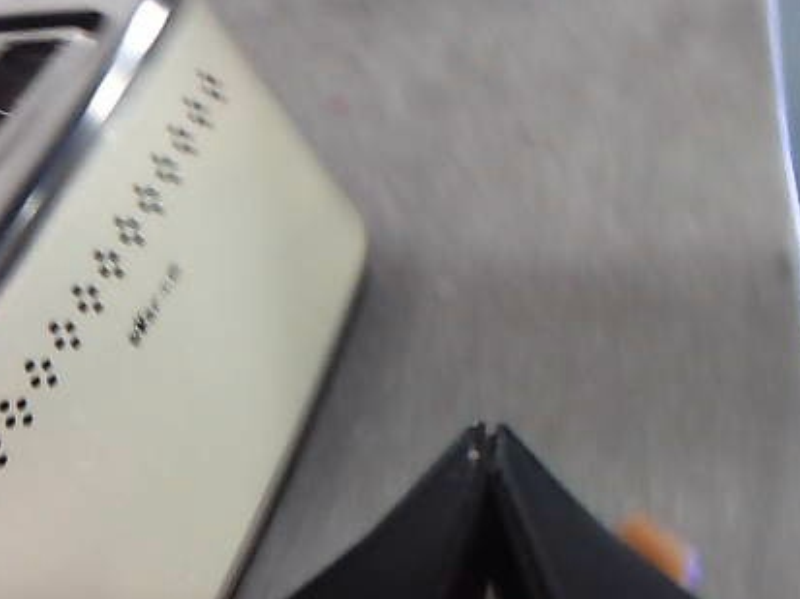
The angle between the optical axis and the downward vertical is 42°.
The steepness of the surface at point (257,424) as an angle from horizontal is 88°.
